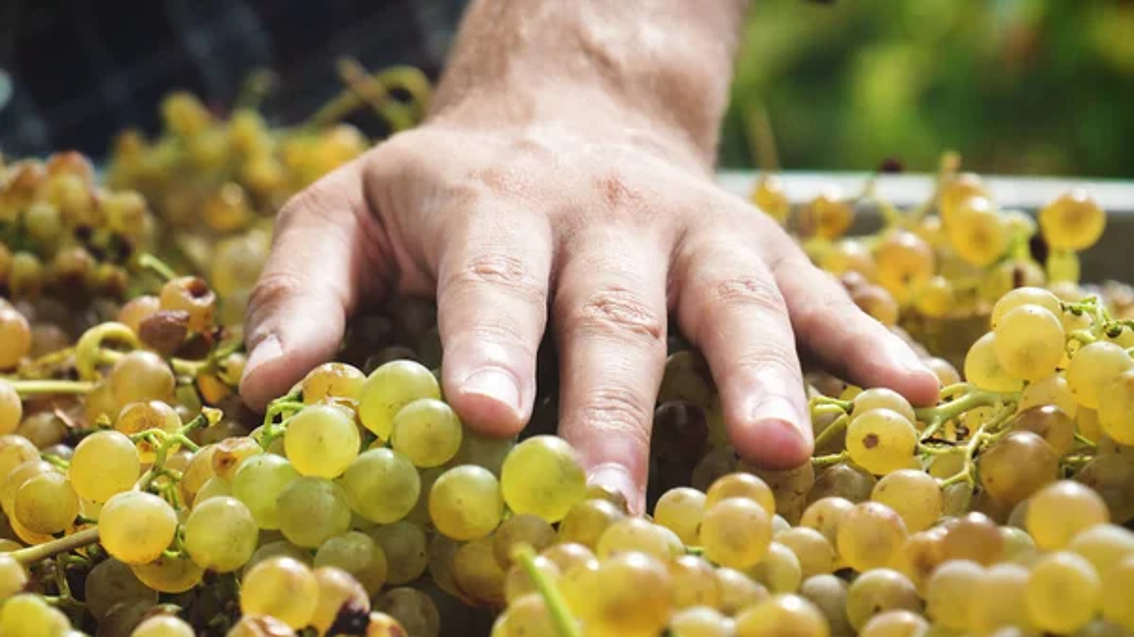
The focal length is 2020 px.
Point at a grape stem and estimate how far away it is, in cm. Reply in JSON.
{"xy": [55, 547], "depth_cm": 41.1}
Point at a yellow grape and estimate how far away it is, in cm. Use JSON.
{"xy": [137, 526], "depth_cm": 39.4}
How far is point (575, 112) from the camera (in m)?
0.608
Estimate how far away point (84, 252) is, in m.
0.590
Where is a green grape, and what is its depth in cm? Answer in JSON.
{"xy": [1063, 513], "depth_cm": 36.3}
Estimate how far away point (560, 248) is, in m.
0.519
